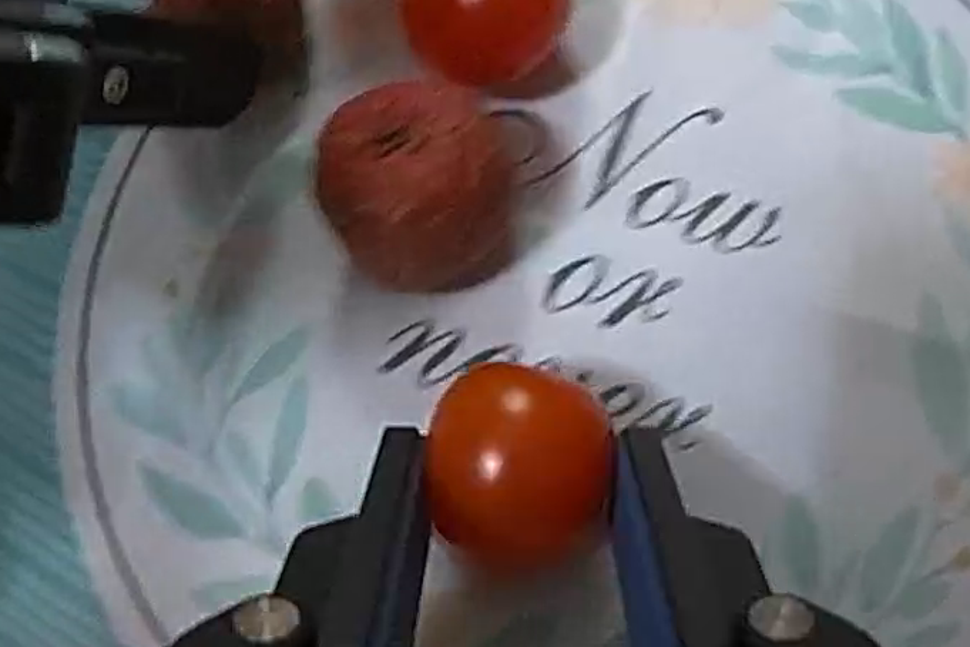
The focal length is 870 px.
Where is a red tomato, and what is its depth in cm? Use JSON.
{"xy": [517, 443], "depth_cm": 10.5}
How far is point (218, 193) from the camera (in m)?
0.16
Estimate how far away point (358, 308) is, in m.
0.14
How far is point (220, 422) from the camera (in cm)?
13.9
